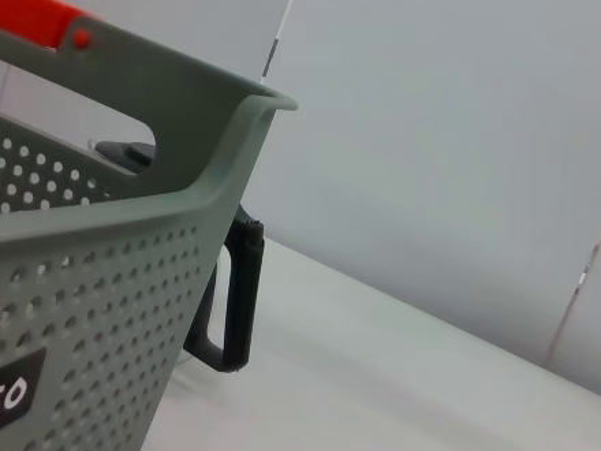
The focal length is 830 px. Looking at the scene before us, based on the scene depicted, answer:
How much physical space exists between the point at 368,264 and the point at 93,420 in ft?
2.14

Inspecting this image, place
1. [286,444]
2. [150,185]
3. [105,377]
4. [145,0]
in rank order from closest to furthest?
[105,377]
[150,185]
[286,444]
[145,0]

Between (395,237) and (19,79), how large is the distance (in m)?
0.46

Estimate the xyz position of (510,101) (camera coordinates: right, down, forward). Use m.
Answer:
(0.216, -0.128, 0.852)

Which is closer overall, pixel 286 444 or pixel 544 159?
pixel 286 444

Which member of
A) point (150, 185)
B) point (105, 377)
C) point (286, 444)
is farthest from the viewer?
point (286, 444)

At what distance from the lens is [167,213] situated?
10.02 inches

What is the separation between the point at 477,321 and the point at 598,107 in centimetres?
25.6

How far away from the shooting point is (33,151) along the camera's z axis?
0.42 m

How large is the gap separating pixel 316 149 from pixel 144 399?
2.016 ft

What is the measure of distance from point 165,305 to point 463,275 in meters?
0.62

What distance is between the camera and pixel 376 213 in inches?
36.05

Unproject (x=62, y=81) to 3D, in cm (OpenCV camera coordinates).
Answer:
(-11.5, -7.0, 40.6)

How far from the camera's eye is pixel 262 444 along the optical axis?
47.8cm

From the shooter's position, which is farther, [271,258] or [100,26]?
[271,258]

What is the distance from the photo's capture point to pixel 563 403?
765 mm

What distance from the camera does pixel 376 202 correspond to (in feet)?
3.00

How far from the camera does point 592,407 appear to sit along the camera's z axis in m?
0.79

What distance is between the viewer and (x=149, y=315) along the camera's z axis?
301 millimetres

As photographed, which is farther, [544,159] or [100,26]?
[544,159]

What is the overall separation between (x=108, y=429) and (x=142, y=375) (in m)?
0.02

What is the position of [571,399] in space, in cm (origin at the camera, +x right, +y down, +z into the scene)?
(25.6, 16.4, 78.9)

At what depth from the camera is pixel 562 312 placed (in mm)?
864
